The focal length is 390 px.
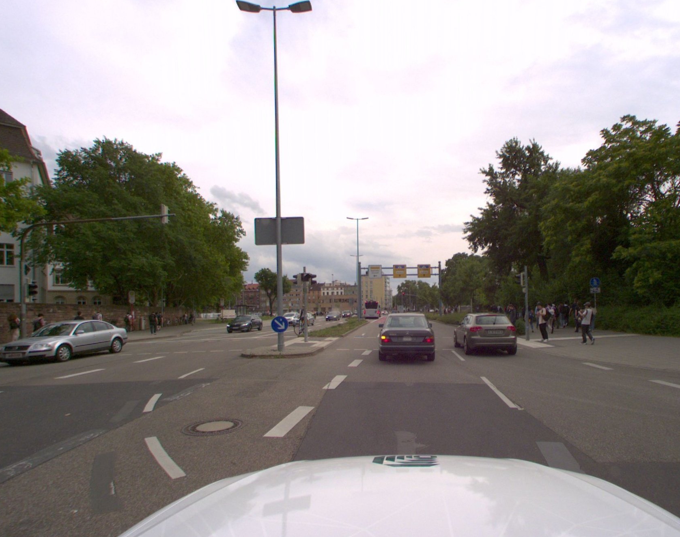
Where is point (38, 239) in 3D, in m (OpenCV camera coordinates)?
(-21.80, -1.92, 33.29)

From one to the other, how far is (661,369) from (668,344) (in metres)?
5.33

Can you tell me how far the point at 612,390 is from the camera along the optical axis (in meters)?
6.38

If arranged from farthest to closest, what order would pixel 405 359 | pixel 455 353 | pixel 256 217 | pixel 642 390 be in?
pixel 256 217
pixel 455 353
pixel 405 359
pixel 642 390

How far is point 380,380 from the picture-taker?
8.12 metres

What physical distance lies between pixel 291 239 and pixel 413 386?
27.9 feet

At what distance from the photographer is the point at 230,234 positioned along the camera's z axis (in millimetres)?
47154

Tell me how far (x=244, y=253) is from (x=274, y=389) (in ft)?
146

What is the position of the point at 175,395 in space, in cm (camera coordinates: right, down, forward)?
(-281, 220, 722)

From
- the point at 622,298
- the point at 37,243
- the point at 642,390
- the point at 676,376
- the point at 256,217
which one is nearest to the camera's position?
the point at 642,390

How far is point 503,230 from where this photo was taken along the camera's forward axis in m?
36.4

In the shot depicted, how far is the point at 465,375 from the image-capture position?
27.7 ft

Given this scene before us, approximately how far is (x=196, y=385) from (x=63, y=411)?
1.96 meters

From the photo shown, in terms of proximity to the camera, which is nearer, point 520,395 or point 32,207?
point 520,395

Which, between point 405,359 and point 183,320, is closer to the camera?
point 405,359

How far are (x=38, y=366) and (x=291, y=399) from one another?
10564 mm

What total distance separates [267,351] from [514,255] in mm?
33840

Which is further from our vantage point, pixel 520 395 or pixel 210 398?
pixel 210 398

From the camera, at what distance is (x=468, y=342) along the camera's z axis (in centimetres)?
1261

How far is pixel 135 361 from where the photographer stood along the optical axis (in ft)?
43.5

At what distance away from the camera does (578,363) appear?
999 cm

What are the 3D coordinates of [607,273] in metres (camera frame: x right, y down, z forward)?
(18.92, 0.27, 25.22)

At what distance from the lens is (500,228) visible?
3776 centimetres
